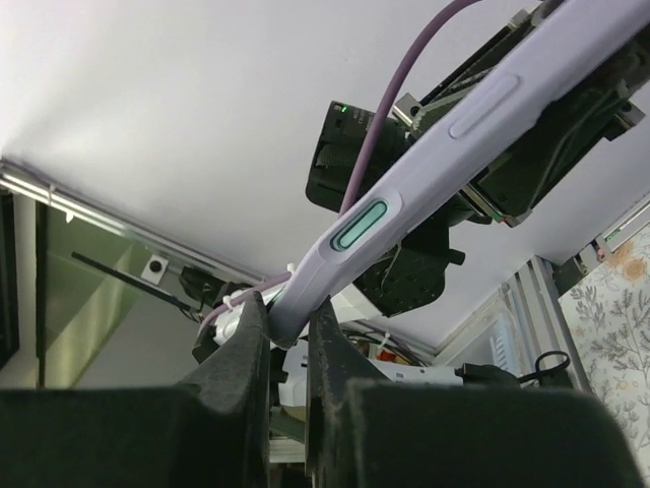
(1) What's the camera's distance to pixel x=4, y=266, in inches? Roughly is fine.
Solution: Approximately 121 in.
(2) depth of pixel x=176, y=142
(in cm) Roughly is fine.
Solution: I'd say 70 cm.
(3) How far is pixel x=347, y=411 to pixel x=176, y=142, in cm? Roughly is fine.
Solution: It comes to 73 cm.
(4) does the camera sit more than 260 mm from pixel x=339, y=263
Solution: No.
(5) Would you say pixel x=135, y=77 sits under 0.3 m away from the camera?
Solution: No.
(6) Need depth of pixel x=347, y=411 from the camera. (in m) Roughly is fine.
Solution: About 0.04 m from the camera.
